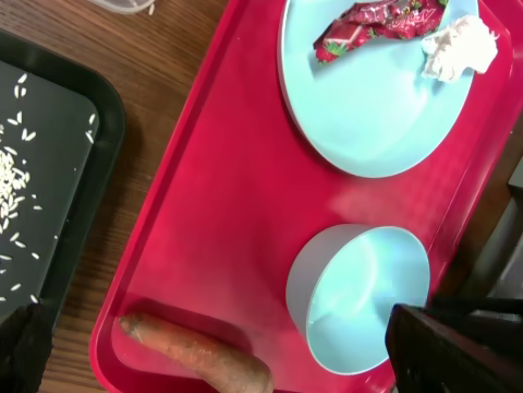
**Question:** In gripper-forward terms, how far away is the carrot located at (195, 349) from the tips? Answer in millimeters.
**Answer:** 99 mm.

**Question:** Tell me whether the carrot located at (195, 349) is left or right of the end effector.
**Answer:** Left.

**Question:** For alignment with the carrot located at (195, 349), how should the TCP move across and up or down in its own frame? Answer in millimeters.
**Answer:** Left by 15 mm / down by 126 mm.

